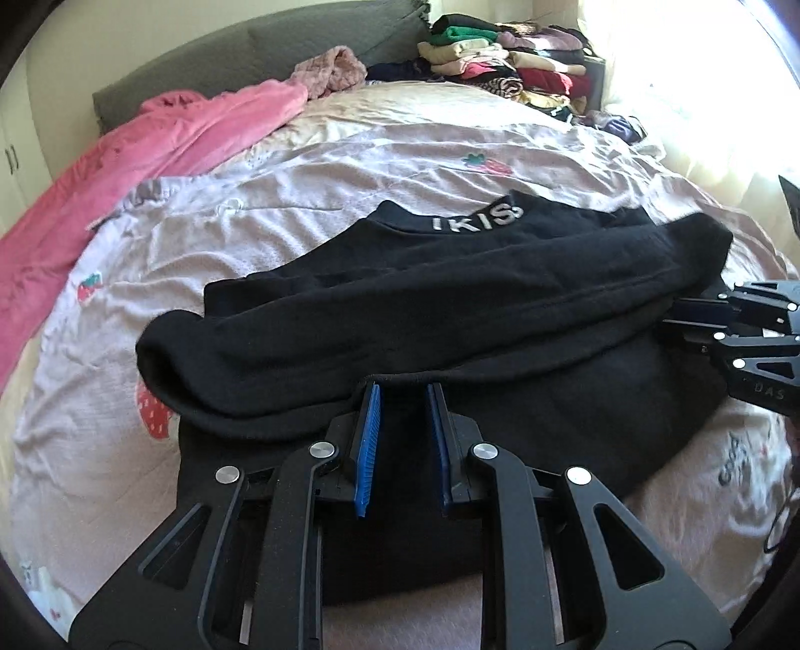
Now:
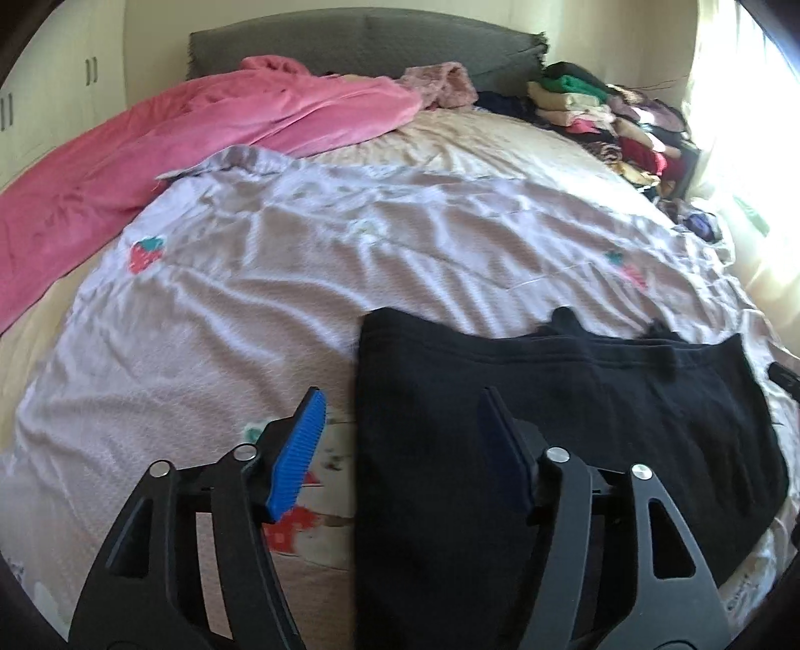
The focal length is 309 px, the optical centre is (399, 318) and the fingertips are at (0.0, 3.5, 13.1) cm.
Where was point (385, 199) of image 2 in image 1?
[249, 179]
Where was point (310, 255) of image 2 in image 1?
[190, 239]
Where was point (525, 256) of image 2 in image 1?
[361, 180]
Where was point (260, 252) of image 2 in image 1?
[160, 250]
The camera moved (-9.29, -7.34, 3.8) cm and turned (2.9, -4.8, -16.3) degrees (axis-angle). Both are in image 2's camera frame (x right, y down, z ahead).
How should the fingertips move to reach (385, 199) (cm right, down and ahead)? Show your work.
Match in image 1: (249, 179)
Lens distortion: too large to triangulate
Depth by eye ≈ 31.2 cm
Right of the camera ≈ -1.5 cm
Down from the camera ≈ -12.7 cm
Offset = (right, down, depth) − fingertips = (-1.5, -12.7, 31.2) − (0.0, 3.5, 13.1) = (-1.5, -16.2, 18.1) cm
Between the fingers? no
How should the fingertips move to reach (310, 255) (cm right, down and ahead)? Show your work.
Match in image 1: (190, 239)
Lens distortion: too large to triangulate
Depth by eye ≈ 24.8 cm
Right of the camera ≈ -7.5 cm
Down from the camera ≈ -5.3 cm
Offset = (right, down, depth) − fingertips = (-7.5, -5.3, 24.8) − (0.0, 3.5, 13.1) = (-7.5, -8.8, 11.7) cm
Between the fingers? no
